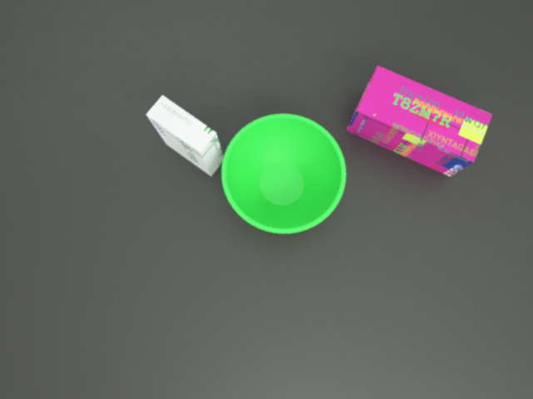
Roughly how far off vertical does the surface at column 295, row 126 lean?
24 deg.
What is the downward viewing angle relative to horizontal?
78 deg.
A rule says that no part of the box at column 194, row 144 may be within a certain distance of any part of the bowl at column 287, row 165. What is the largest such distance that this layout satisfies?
0.3 inches.
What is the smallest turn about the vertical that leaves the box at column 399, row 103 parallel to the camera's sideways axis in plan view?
26 deg.
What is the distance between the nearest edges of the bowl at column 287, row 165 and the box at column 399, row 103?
1.3 inches.
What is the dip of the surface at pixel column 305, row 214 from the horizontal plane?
52 deg.
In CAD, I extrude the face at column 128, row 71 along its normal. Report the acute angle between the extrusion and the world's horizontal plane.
90 deg.
